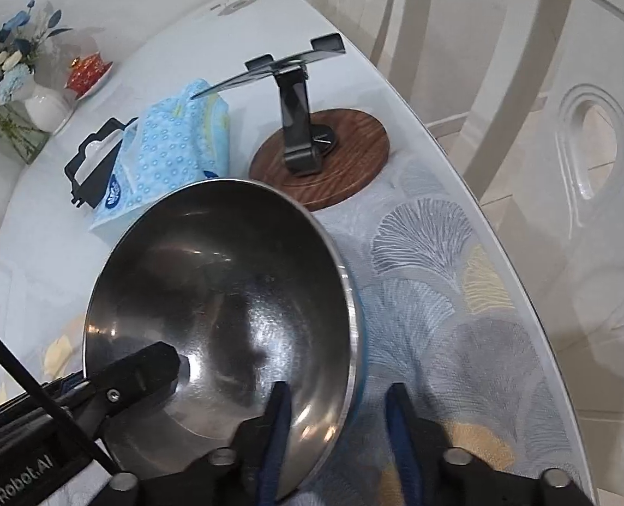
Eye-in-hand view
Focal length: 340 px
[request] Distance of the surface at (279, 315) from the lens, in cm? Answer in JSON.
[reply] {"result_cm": 13.8}
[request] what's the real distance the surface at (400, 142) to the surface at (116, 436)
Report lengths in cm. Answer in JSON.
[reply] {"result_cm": 21.3}
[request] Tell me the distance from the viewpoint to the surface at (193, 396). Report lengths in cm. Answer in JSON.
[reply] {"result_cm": 13.5}
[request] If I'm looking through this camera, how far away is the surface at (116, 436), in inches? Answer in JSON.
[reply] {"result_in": 4.0}
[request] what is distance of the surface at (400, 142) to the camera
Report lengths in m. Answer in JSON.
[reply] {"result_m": 0.195}
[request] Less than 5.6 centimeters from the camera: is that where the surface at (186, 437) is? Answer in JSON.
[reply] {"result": false}
